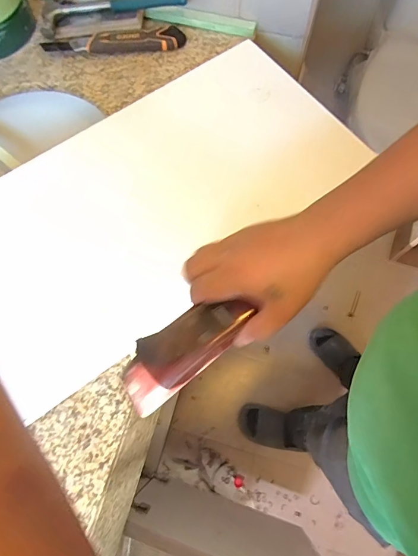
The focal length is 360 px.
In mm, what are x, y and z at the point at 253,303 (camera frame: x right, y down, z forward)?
(38, 22, 311)

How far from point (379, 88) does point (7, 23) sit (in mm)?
1028

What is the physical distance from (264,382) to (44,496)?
4.107ft

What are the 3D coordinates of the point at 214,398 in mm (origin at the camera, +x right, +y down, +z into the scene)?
(21, 446, 1321)

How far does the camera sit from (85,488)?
400mm

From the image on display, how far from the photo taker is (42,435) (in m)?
0.421

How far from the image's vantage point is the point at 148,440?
0.623 metres

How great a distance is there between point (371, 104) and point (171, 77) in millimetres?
824

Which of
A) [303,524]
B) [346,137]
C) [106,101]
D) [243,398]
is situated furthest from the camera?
[243,398]

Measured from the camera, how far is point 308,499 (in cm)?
116.2

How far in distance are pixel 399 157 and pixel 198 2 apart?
1.806 ft

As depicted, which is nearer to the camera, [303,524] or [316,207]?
[316,207]

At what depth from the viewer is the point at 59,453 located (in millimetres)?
414

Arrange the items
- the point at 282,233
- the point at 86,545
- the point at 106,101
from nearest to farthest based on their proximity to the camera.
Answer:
the point at 86,545
the point at 282,233
the point at 106,101

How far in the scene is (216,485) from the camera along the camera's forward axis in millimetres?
1134

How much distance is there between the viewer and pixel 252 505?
3.764ft

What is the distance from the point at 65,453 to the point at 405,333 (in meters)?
0.385

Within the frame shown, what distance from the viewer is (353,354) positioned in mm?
1263

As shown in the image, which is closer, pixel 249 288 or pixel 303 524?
pixel 249 288

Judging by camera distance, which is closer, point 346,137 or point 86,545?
point 86,545

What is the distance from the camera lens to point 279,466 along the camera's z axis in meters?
1.203

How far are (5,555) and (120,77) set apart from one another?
65.6 cm

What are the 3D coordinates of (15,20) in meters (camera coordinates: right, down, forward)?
(-0.338, -0.452, 0.626)
